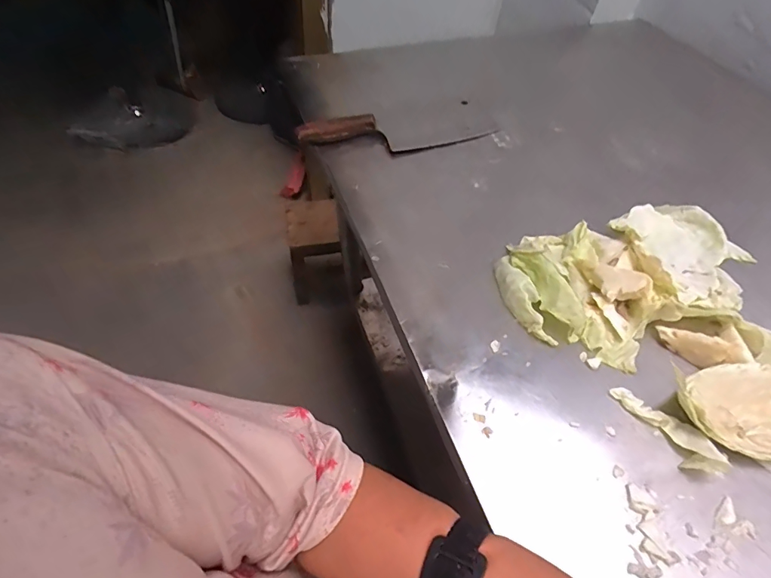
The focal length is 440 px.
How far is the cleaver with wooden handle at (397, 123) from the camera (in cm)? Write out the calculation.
Endpoints: (299, 142), (493, 118)
True span ≈ 28.3 cm
Span in pixels = √((493 - 299)² + (142 - 118)²) = 195 px
Distance from the camera = focal length × true span / span in pixels = 440 × 28.3 / 195 = 63.9 cm
